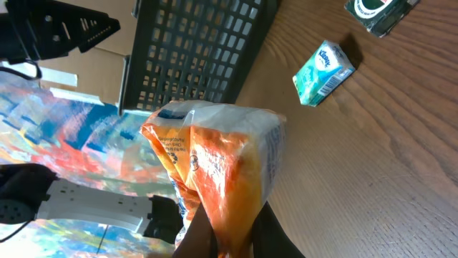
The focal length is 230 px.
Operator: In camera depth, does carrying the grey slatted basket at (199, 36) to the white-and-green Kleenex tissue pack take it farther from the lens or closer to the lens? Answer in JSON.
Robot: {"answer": "closer"}
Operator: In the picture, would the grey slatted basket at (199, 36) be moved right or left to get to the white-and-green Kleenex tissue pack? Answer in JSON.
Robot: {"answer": "right"}
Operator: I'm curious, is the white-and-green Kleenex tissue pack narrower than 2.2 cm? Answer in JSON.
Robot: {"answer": false}
